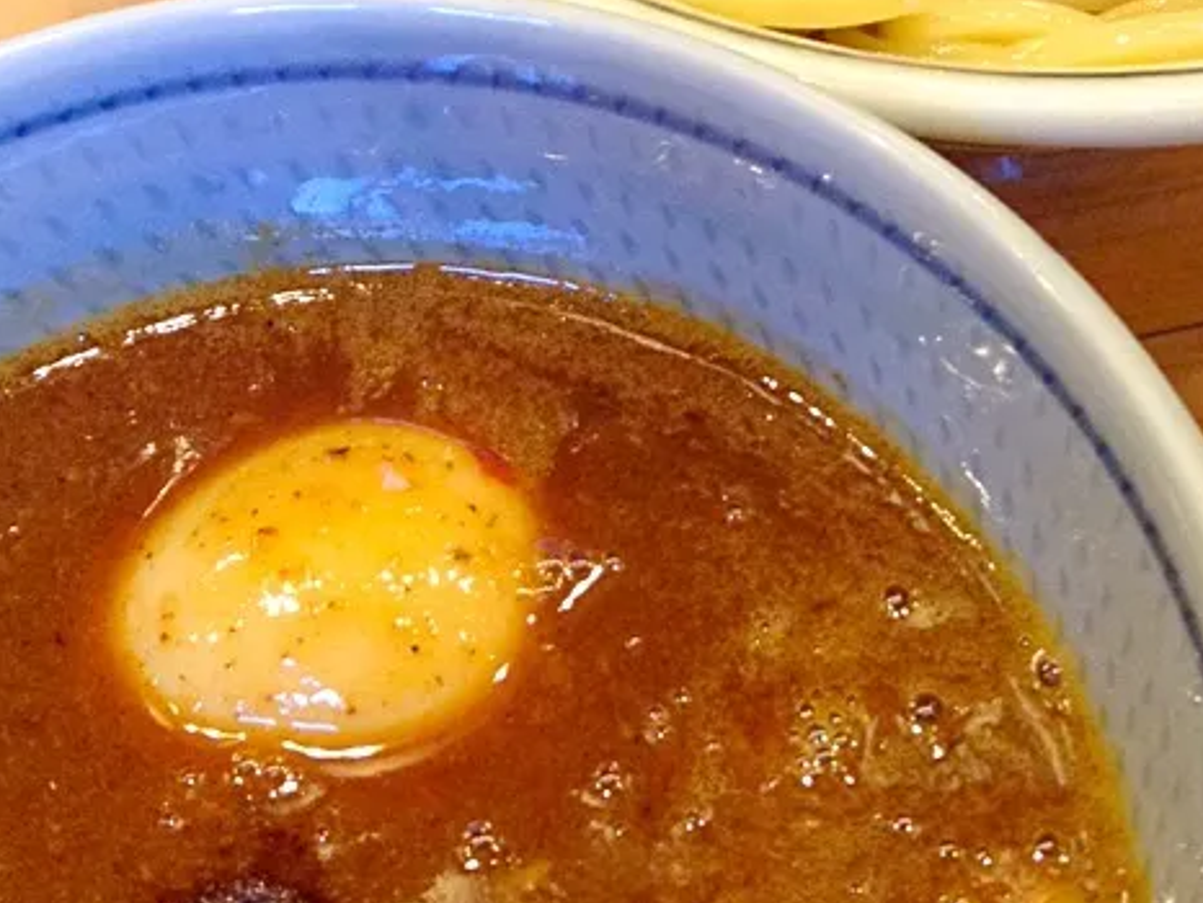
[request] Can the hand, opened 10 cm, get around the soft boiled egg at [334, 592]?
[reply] yes
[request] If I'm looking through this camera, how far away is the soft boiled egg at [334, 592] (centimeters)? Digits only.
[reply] 31
